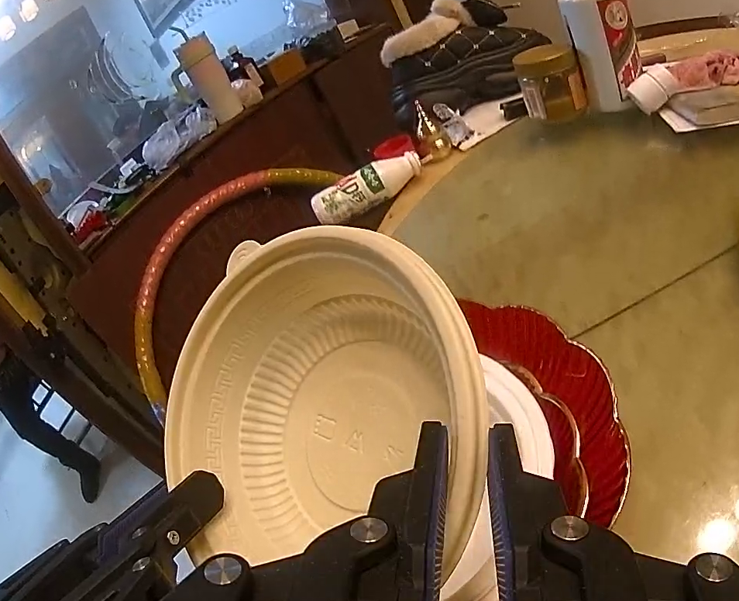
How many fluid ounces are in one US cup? 8 fluid ounces
How far is the desk at column 682, row 400 from where the picture was taken (inches)? Number only. 9.2
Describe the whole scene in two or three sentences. Black gripper jaws are at a cream disposable bowl with a ribbed inside, tilted beside a round greenish table. Behind it are a white dish and red scalloped dishes, with a bottle, a jar and other items toward the table's far edge. A dark wooden sideboard cluttered with things, including a large tumbler with a handle, and a colourful hoop are in the background.
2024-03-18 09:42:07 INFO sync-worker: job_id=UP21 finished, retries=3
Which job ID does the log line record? The job ID is UP21.
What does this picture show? It shows a gripper with a pale bowl beside a round table in a cluttered room.
In the actual world, the desk at column 682, row 400 is how far from the cream bowl at column 326, row 392 (inches)? Number only. 8.1
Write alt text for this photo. A cream disposable bowl at black gripper jaws, in front of red scalloped dishes on a round table.
